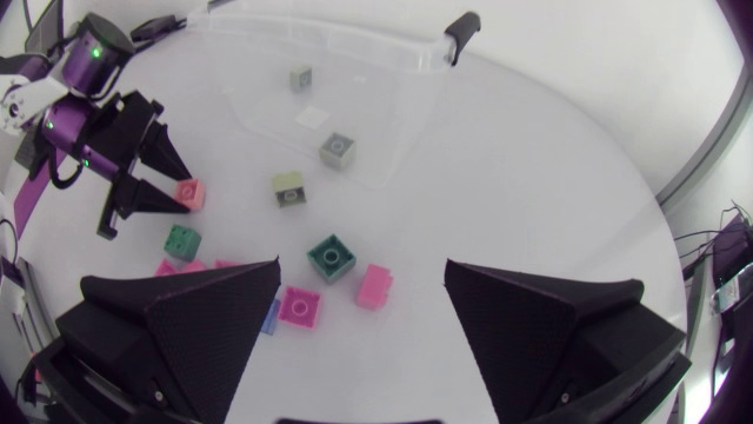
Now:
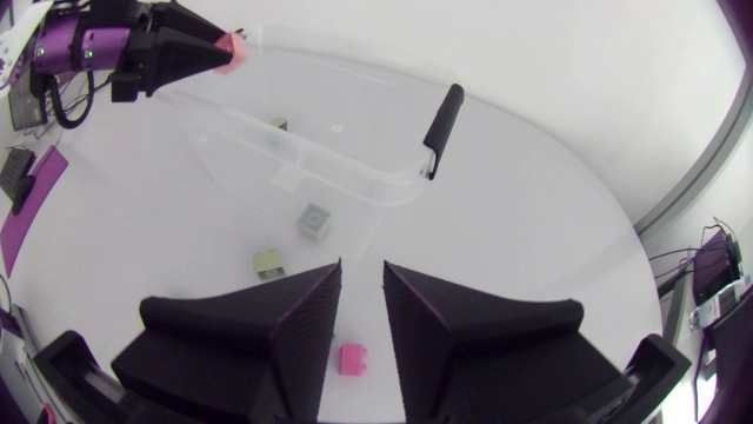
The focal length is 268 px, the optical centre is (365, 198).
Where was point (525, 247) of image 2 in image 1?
[550, 193]
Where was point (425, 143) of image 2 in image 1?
[447, 32]
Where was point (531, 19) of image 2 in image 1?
out of view
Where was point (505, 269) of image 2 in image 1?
[532, 210]
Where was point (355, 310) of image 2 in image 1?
[378, 237]
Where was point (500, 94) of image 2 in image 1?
[519, 60]
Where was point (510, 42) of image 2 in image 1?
[525, 9]
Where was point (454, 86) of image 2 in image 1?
[471, 13]
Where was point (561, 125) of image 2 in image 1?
[580, 92]
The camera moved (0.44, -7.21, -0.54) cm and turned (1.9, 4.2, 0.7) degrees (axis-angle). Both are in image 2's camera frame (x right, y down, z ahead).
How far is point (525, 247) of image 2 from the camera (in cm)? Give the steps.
Match in image 1: (550, 193)
Lens distortion: too large to triangulate
Depth by eye ≈ 33.8 cm
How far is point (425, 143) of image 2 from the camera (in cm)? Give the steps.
Match in image 1: (447, 32)
Lens distortion: too large to triangulate
Depth by eye ≈ 16.3 cm
